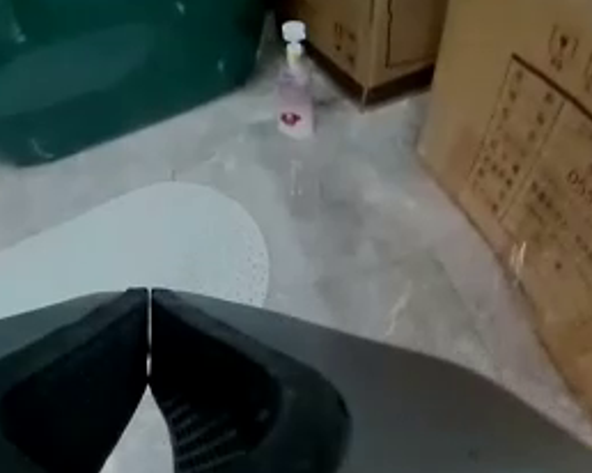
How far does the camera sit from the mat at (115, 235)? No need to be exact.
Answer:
The camera is 60 cm from the mat at (115, 235).
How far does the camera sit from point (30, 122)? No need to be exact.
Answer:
The camera is 56 cm from point (30, 122).
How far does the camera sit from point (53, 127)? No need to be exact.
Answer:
The camera is 60 cm from point (53, 127).
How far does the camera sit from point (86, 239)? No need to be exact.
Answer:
The camera is 59 cm from point (86, 239).
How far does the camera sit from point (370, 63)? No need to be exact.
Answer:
The camera is 68 cm from point (370, 63).
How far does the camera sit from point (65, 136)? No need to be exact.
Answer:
The camera is 64 cm from point (65, 136).
